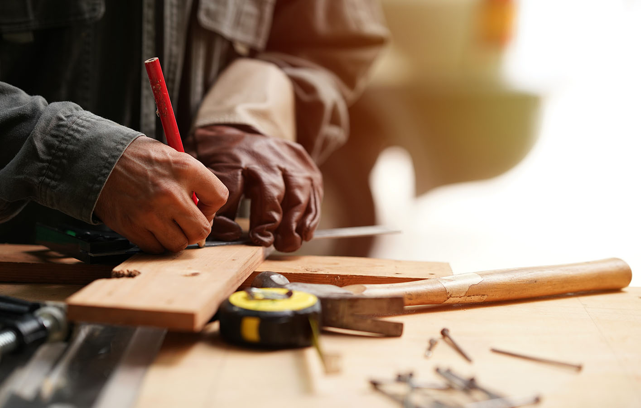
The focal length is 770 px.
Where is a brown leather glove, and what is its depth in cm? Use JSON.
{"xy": [262, 184], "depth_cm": 68.6}
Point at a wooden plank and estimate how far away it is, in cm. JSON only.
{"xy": [349, 270], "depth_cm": 65.0}
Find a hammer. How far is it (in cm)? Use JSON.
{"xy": [477, 284], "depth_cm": 59.7}
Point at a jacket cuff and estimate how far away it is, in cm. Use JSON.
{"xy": [83, 163], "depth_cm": 56.9}
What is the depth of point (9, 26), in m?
0.76
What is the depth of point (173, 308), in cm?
47.6
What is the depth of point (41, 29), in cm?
79.2
